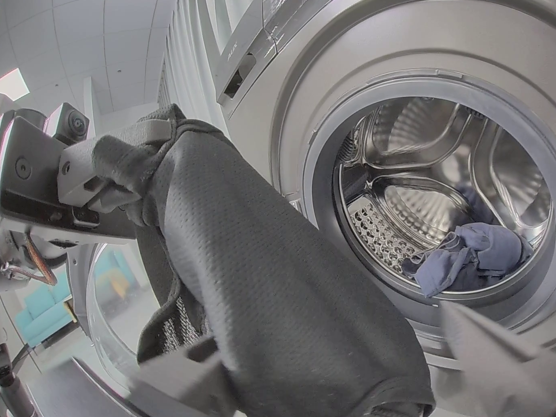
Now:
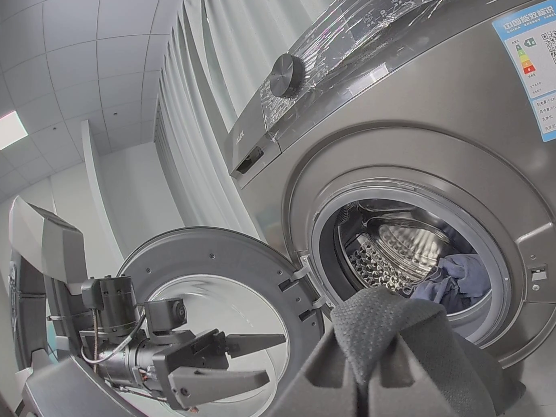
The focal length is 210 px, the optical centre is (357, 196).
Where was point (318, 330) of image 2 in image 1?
hidden
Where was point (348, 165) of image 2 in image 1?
[365, 56]
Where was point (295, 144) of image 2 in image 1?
[296, 37]
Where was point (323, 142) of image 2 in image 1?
[333, 27]
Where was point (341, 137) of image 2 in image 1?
[359, 18]
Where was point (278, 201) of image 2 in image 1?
[267, 124]
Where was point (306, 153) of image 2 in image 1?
[309, 46]
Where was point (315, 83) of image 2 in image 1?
out of view
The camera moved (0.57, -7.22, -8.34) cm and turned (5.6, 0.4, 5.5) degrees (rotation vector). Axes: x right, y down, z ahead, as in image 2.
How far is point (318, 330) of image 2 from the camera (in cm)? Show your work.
Match in image 1: hidden, so can't triangulate
Depth ≈ 38.9 cm
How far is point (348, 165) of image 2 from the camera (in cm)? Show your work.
Match in image 1: (365, 56)
Lens distortion: too large to triangulate
Depth ≈ 26.7 cm
